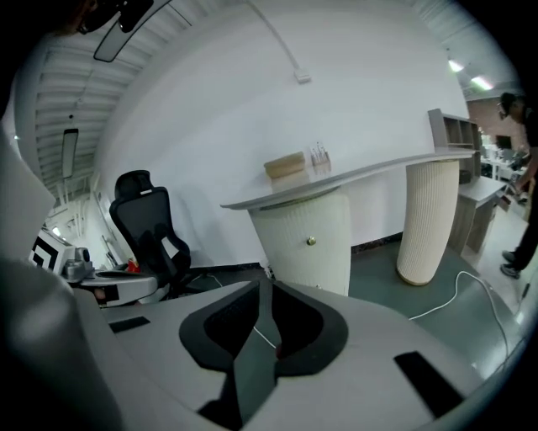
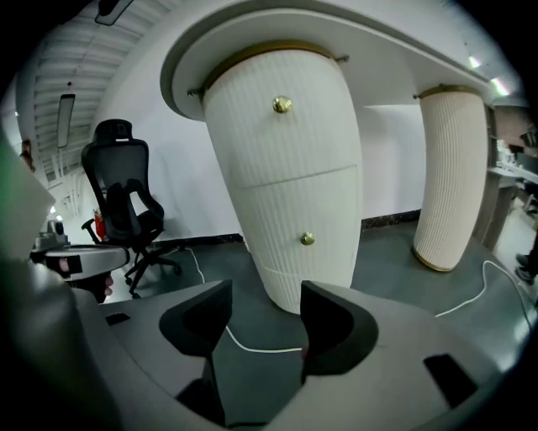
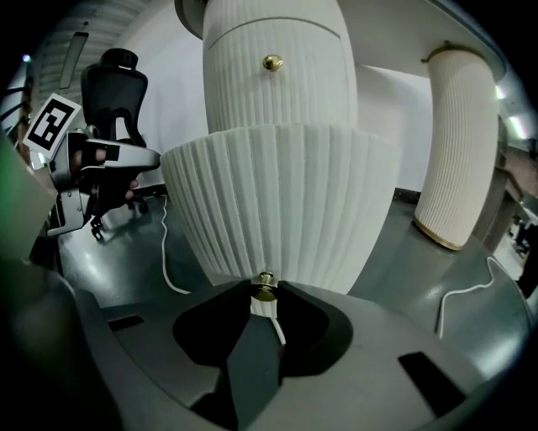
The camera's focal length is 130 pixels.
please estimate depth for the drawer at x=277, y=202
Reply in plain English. Estimated at 9.4cm.
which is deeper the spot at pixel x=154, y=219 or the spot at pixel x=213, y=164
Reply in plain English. The spot at pixel x=154, y=219.
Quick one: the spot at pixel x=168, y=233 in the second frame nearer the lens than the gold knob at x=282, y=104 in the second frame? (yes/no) no
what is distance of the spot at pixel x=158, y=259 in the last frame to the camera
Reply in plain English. Roughly 31.6cm from the viewpoint.
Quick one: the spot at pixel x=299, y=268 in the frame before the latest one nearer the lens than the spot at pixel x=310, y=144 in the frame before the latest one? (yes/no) no
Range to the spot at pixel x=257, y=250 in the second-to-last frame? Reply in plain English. About 33.2cm.
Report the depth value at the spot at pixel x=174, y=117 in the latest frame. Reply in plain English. I'd estimate 64.6cm.
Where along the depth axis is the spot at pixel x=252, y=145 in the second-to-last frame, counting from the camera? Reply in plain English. 19.1cm or so.
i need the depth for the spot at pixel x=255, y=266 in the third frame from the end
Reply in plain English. About 116.3cm.
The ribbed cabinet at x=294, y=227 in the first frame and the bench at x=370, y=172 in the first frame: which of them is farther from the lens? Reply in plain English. The ribbed cabinet, by depth.
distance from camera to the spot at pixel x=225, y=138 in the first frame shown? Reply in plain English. Around 76.8cm.
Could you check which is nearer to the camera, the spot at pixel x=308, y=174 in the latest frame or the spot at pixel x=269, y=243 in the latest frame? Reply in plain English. The spot at pixel x=308, y=174 in the latest frame is closer.
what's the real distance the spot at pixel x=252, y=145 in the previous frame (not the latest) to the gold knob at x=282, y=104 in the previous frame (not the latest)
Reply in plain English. Best guess: 7.8cm.
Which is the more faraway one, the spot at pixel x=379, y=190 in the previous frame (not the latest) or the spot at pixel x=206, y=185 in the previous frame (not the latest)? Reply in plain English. The spot at pixel x=206, y=185 in the previous frame (not the latest), it's more distant.
